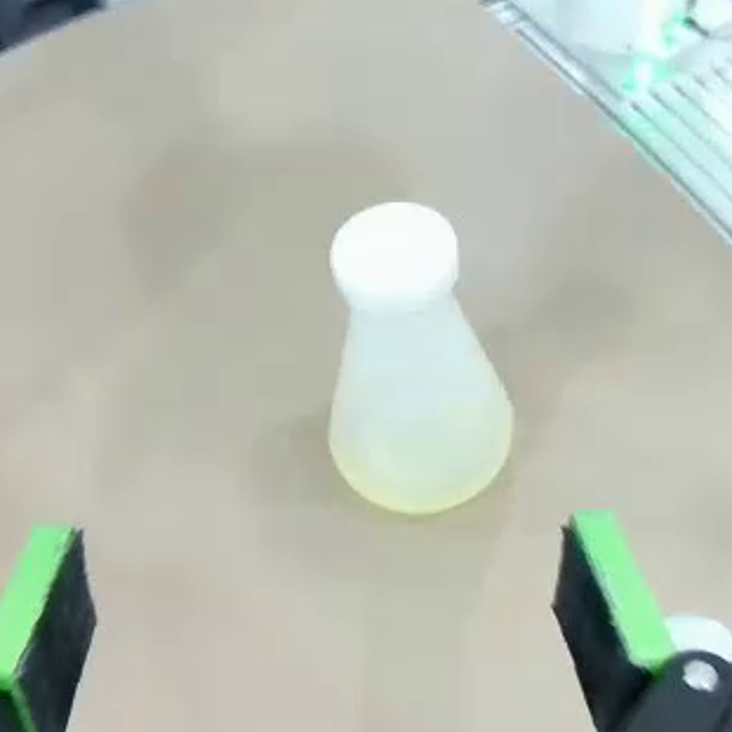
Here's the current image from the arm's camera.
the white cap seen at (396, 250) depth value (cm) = 35.2
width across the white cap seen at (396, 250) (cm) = 5.3
